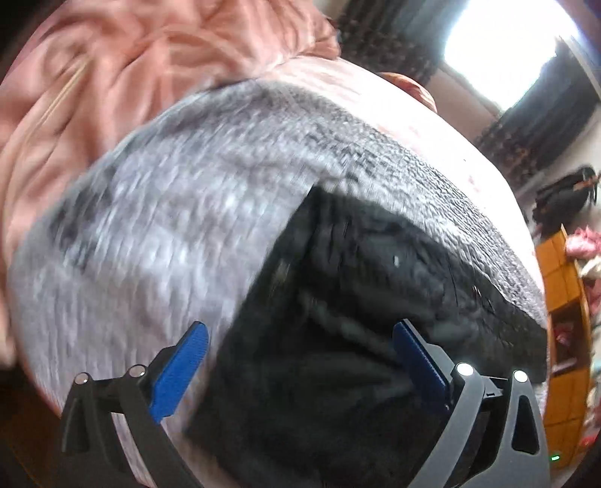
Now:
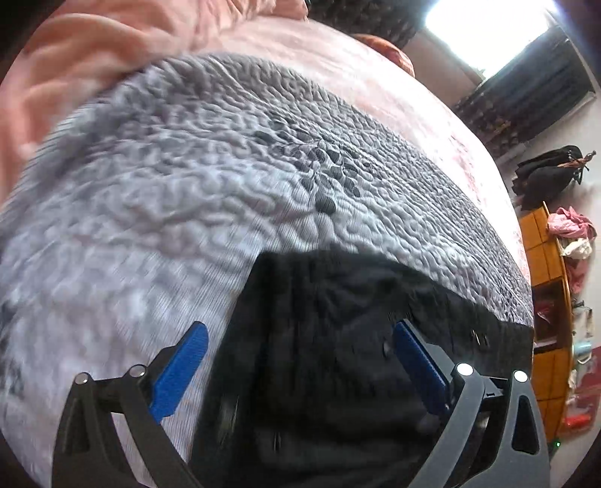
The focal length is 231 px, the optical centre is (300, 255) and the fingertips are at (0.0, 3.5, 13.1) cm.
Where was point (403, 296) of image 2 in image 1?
[408, 238]
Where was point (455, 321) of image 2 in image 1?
[457, 271]
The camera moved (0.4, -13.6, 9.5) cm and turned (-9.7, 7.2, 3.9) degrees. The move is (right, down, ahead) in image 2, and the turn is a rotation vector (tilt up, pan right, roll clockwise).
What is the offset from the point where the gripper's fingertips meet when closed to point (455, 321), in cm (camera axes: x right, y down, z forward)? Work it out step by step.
Match in image 1: (457, 271)
Lens distortion: too large to triangulate
Depth by eye ≈ 25.0 cm
Right of the camera ≈ 20.8 cm
Down from the camera ≈ 8.8 cm
Offset = (right, down, depth) - fingertips = (20.8, 8.8, 25.0) - (0.0, 3.5, 13.1) = (20.8, 5.3, 11.9) cm
Between the fingers? no
